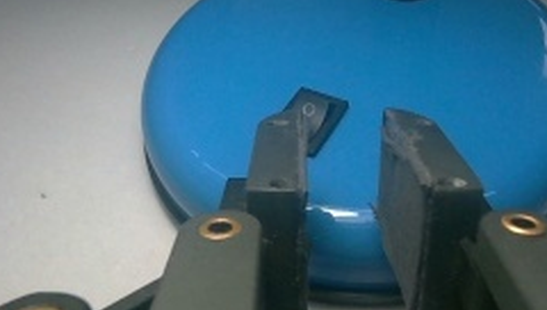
[request] How far is the surface at 201,85 from me, looking through this camera?
Options: 30.6 cm | 14.8 cm
[reply] 14.8 cm
[request] Distance from camera: which is greater, the surface at 315,279 or the surface at 80,117?
Options: the surface at 315,279 | the surface at 80,117
[reply] the surface at 80,117
[request] For this image, determine the depth of the surface at 167,71.
Options: 26.8 cm | 15.4 cm
[reply] 15.4 cm
